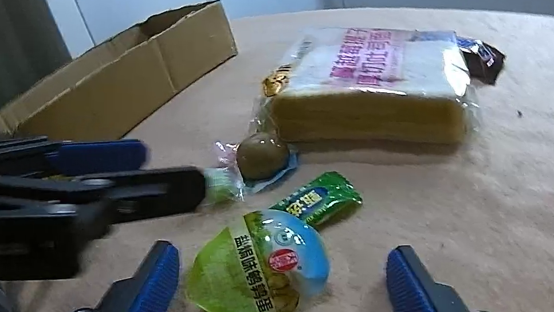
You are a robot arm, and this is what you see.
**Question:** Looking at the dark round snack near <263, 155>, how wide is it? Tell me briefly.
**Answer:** 0.028 metres, roughly.

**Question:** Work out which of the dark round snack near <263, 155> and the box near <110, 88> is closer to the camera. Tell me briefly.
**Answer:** The closer one is the dark round snack.

